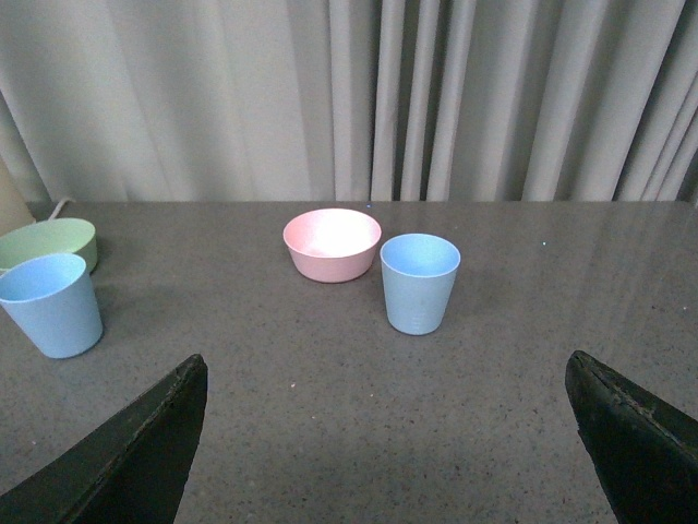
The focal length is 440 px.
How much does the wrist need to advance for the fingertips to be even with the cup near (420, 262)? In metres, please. 0.325 m
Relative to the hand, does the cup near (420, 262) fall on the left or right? Right
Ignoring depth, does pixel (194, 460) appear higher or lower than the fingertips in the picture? Lower
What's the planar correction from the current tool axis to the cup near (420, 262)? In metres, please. Right: 0.066 m, then down: 0.157 m
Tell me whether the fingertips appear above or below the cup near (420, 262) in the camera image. Below
